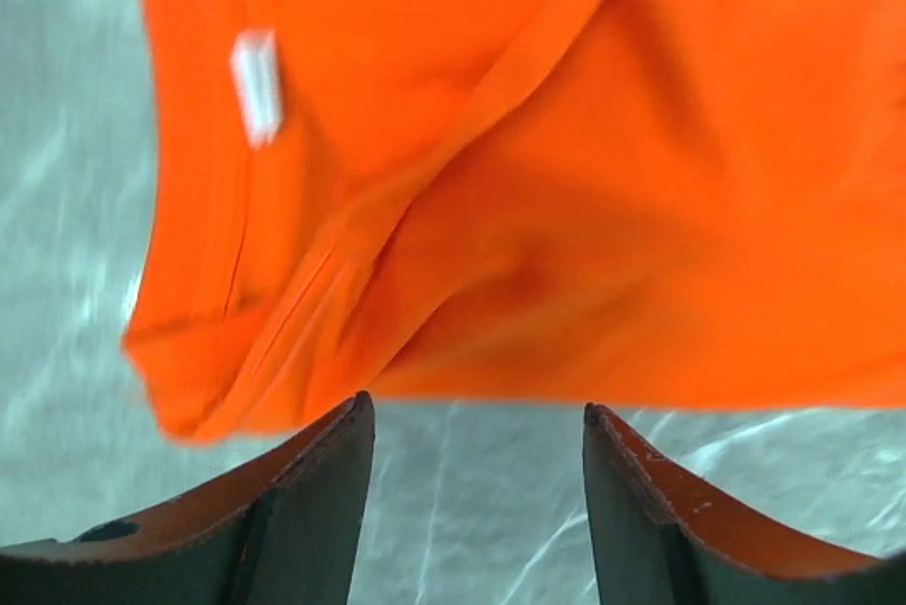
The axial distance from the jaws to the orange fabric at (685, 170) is 11.3 cm.
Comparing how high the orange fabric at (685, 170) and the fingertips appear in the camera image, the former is higher.
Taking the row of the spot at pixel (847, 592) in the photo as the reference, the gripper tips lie above it.
